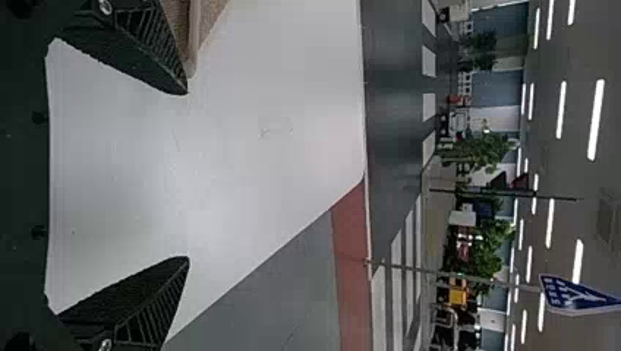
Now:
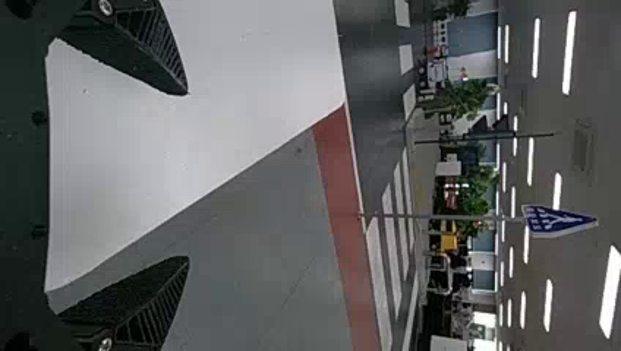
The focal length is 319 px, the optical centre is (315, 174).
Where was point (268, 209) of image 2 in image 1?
hidden
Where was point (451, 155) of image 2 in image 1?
[467, 205]
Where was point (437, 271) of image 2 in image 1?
[442, 326]
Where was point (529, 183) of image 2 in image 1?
[547, 245]
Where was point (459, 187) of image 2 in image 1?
[472, 239]
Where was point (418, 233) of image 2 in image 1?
[425, 283]
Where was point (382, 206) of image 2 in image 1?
[391, 252]
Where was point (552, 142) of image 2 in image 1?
[574, 207]
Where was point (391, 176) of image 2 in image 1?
[403, 221]
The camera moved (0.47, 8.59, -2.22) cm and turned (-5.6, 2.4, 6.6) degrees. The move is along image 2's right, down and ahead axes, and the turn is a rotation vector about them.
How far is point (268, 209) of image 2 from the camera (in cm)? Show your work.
Match in image 1: hidden, so can't triangulate
Estimated depth ≈ 189.6 cm
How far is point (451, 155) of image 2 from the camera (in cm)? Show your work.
Match in image 1: (467, 205)
Lens distortion: small
Without the rotation = (467, 205) rotated by (5.6, -2.4, -6.6) degrees = (451, 157)
Disparity in y = 157 - 155 = 2 px, too small to triangulate
Estimated depth ≈ 1249.3 cm
